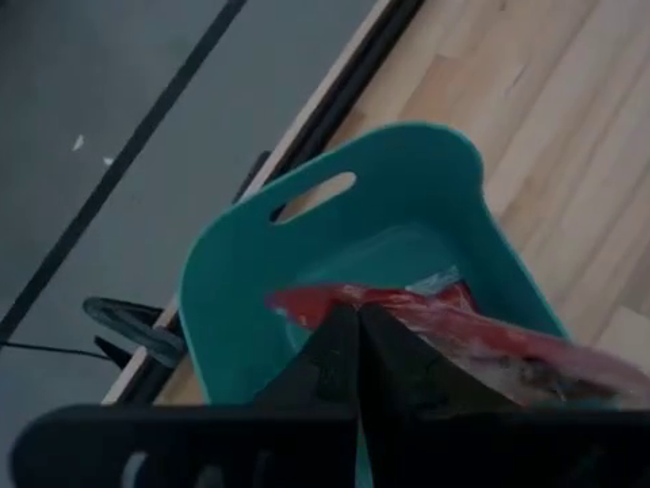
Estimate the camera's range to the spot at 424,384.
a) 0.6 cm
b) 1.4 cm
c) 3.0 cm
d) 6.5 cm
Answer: d
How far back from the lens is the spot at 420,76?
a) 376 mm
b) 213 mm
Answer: a
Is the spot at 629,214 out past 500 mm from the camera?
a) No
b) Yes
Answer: a
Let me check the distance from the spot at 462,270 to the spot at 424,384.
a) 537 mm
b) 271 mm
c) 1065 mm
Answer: b
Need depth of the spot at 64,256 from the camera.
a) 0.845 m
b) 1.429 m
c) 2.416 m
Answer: b
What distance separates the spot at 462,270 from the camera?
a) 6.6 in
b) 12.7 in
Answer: b
